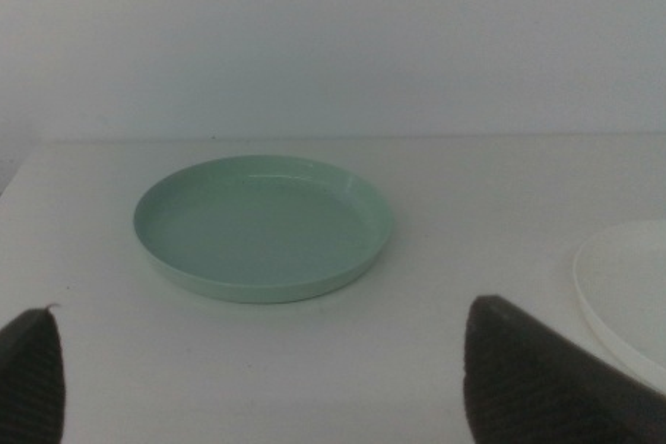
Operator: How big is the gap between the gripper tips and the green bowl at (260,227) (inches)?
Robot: The green bowl at (260,227) is 14.3 in away.
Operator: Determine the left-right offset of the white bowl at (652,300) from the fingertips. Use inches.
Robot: That's 9.5 in right.
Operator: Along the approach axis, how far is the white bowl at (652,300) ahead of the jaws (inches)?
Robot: Around 9.5 in forward.
